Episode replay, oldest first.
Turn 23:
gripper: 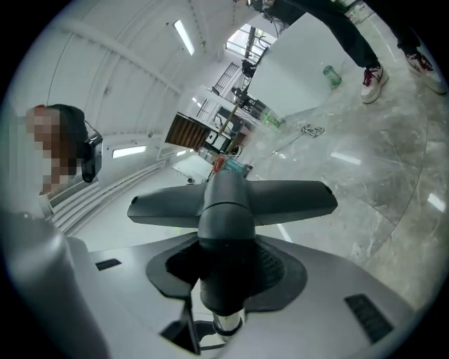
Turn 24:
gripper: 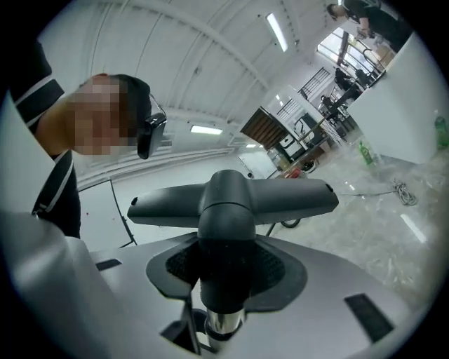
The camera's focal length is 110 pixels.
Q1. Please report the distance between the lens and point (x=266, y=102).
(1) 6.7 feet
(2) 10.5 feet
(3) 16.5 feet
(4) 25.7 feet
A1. 2

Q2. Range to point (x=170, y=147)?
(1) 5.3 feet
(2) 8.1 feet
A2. 2

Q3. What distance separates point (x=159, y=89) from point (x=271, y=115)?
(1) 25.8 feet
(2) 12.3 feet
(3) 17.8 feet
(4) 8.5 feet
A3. 2

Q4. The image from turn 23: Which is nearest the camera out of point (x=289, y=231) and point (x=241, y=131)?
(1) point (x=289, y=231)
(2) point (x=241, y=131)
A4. 1

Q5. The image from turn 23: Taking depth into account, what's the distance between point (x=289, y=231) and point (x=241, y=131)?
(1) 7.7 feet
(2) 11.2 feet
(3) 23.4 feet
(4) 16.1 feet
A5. 2

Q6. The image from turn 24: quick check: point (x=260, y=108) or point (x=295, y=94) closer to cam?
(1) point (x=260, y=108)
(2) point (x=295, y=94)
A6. 2

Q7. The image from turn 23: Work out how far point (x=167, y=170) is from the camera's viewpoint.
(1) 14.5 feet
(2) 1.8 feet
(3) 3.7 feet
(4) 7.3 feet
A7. 1

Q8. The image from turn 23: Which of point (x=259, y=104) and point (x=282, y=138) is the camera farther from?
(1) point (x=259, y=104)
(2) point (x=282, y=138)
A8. 1

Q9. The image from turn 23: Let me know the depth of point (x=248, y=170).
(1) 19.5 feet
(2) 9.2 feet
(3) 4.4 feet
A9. 3

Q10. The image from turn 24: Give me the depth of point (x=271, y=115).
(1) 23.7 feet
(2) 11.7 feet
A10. 2

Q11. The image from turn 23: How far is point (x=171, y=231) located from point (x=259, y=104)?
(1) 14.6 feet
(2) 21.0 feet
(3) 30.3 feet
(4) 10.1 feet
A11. 1

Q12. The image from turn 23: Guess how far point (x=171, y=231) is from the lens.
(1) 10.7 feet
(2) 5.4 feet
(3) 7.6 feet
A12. 3

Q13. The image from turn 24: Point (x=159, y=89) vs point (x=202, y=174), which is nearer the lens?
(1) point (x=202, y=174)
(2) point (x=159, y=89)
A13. 2

